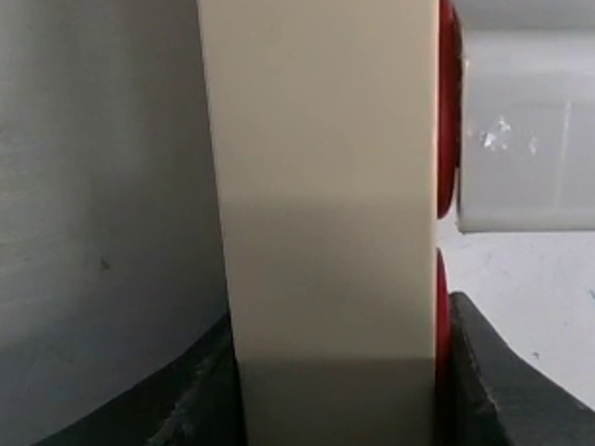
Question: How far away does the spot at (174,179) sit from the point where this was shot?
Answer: 13.0cm

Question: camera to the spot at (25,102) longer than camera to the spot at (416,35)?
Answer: Yes

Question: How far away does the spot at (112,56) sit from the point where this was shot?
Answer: 11.6cm

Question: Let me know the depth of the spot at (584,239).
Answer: 25.6cm

